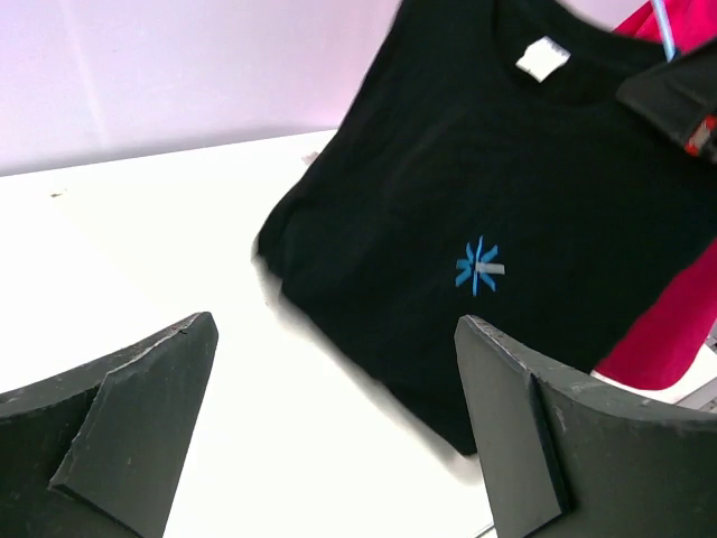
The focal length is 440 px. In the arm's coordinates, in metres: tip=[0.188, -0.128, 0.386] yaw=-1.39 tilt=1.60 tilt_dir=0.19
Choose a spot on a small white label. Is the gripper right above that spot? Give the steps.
Small white label: at (543, 56)
Where the gripper would land: (271, 536)
Error right in the image ≈ 0.171 m
Error up in the image ≈ 0.295 m
Image right, in the arm's axes = (cos(yaw), sin(yaw)) = (cos(-1.39), sin(-1.39)) = (0.180, -0.984)
Image up, in the arm's axes = (-sin(yaw), cos(yaw)) = (0.984, 0.180)
Move = error right × image right + error up × image up = 0.171 × (0.180, -0.984) + 0.295 × (0.984, 0.180) = (0.321, -0.115) m
New position = tip + move = (0.188, -0.128) + (0.321, -0.115) = (0.509, -0.243) m
Distance to move = √(0.321² + (-0.115)²) = 0.341 m
Lined up (within 0.02 m)? 0.341 ≥ 0.02, so no
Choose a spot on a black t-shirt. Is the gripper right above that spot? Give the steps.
Black t-shirt: at (486, 191)
Where the gripper would land: (271, 536)
Error right in the image ≈ 0.154 m
Error up in the image ≈ 0.240 m
Image right, in the arm's axes = (cos(yaw), sin(yaw)) = (cos(-1.39), sin(-1.39)) = (0.180, -0.984)
Image up, in the arm's axes = (-sin(yaw), cos(yaw)) = (0.984, 0.180)
Move = error right × image right + error up × image up = 0.154 × (0.180, -0.984) + 0.240 × (0.984, 0.180) = (0.264, -0.108) m
New position = tip + move = (0.188, -0.128) + (0.264, -0.108) = (0.452, -0.236) m
Distance to move = √(0.264² + (-0.108)²) = 0.285 m
Lined up (within 0.02 m)? 0.285 ≥ 0.02, so no
